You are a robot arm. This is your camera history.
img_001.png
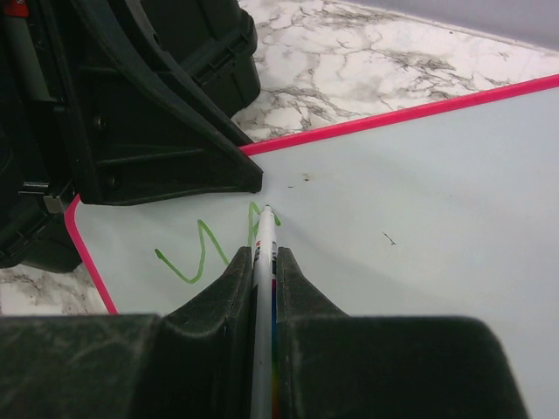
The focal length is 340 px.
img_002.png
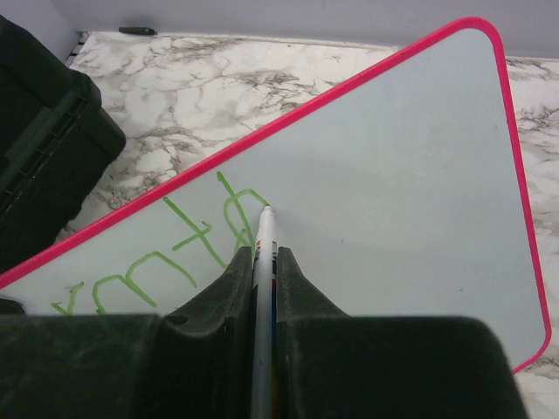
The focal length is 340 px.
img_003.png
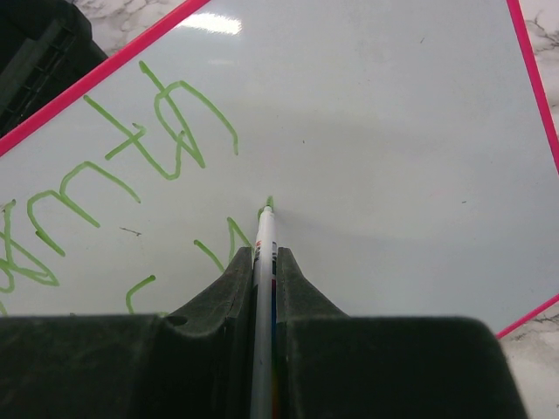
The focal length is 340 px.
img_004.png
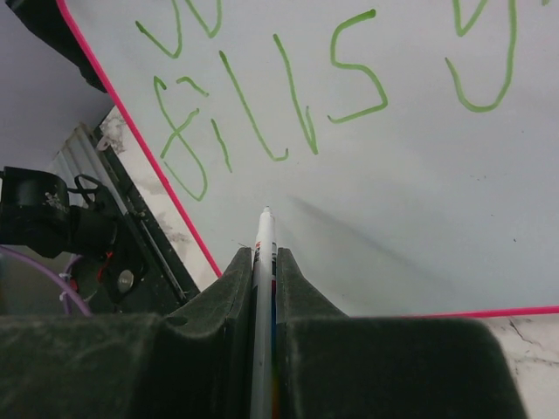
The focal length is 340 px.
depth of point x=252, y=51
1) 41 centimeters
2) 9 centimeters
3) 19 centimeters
3) 19 centimeters
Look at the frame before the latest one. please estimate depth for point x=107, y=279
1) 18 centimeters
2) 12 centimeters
1) 18 centimeters
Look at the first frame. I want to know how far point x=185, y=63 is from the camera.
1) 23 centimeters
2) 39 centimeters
2) 39 centimeters
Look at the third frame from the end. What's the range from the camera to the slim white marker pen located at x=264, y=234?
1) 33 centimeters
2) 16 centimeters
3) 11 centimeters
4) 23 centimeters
2) 16 centimeters
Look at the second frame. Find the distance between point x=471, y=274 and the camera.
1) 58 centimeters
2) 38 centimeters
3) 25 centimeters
3) 25 centimeters
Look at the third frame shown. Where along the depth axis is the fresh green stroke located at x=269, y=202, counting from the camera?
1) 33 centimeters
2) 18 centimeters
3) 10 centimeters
2) 18 centimeters
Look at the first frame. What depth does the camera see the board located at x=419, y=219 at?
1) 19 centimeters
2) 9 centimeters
1) 19 centimeters
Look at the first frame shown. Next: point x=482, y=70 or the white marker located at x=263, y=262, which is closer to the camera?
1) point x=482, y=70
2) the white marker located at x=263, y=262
2) the white marker located at x=263, y=262
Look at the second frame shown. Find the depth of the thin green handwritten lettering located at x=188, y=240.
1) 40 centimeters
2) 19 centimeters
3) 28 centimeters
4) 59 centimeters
2) 19 centimeters
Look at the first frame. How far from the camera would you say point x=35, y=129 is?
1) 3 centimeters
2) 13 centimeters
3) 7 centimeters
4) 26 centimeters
2) 13 centimeters
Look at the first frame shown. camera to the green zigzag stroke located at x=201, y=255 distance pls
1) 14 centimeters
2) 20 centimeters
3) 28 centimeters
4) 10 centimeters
2) 20 centimeters
